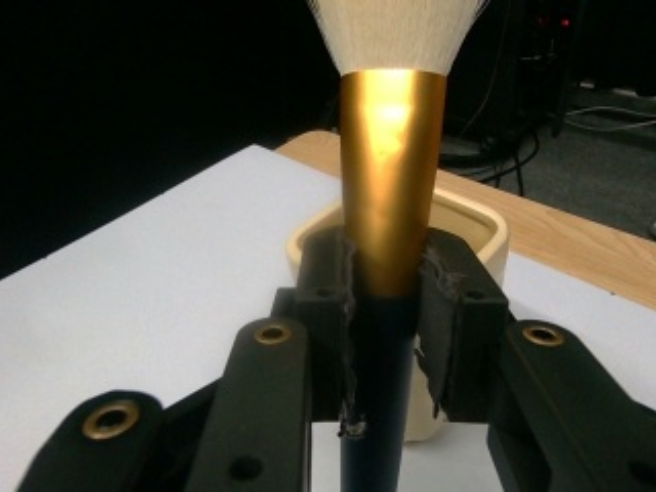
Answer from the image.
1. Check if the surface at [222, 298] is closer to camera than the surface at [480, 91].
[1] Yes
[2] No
1
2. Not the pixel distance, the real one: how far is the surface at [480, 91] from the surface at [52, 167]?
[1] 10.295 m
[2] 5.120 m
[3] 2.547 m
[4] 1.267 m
4
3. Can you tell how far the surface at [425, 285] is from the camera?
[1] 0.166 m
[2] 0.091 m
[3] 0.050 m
2
